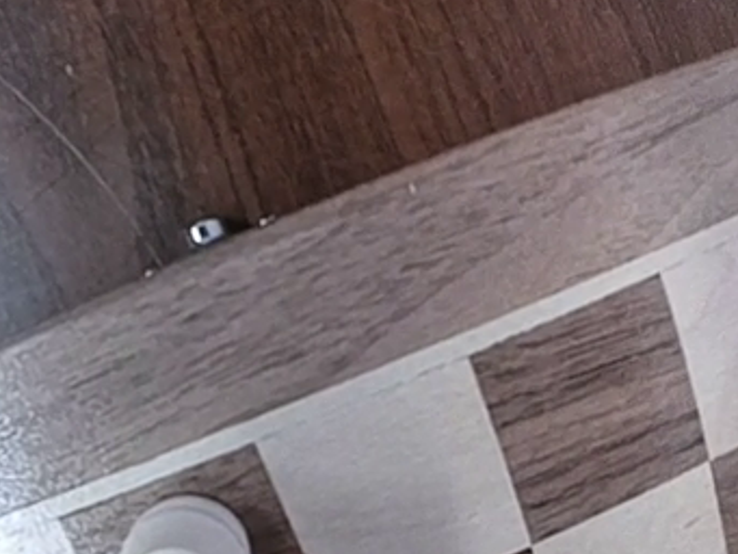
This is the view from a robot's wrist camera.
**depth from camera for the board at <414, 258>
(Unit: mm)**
about 96 millimeters

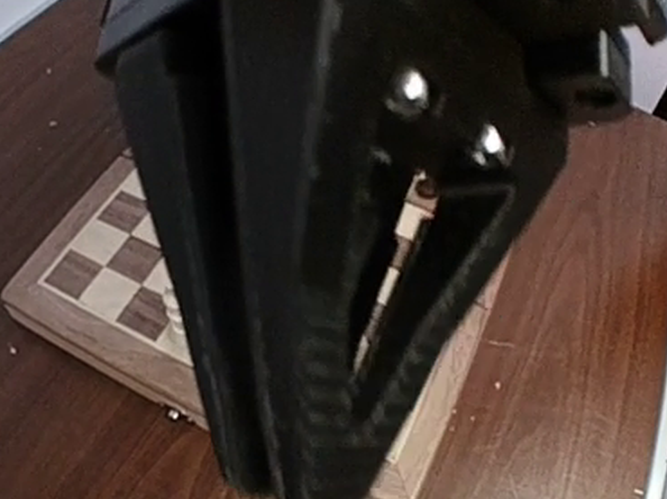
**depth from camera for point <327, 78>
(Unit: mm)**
about 68 millimeters

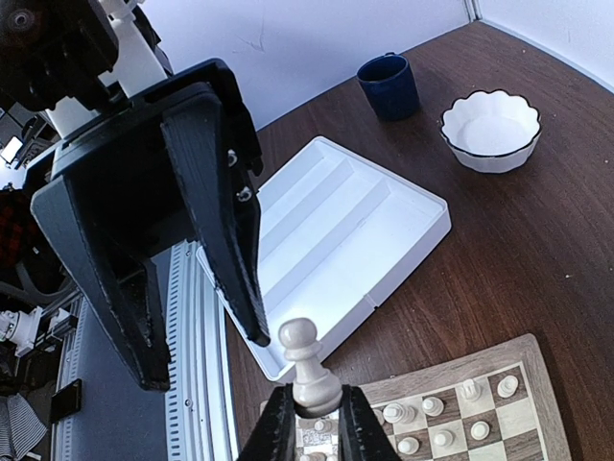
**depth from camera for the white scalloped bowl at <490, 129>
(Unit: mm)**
about 402 millimeters

